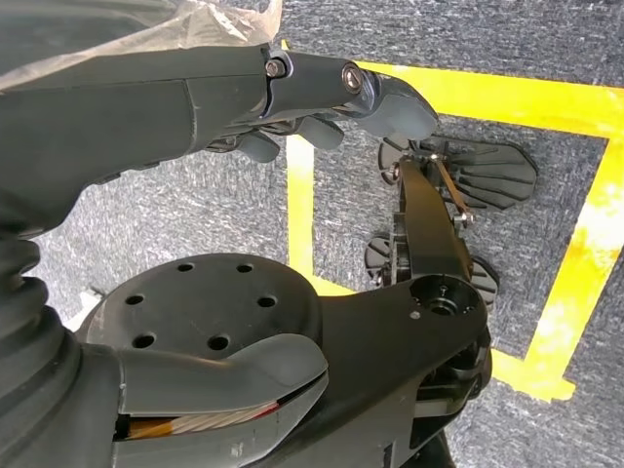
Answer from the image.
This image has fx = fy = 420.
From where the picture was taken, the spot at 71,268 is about 1677 millimetres away.
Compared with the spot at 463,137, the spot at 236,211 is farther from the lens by 375 millimetres.
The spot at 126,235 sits 1336 millimetres from the camera.
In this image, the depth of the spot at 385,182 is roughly 753 millimetres.
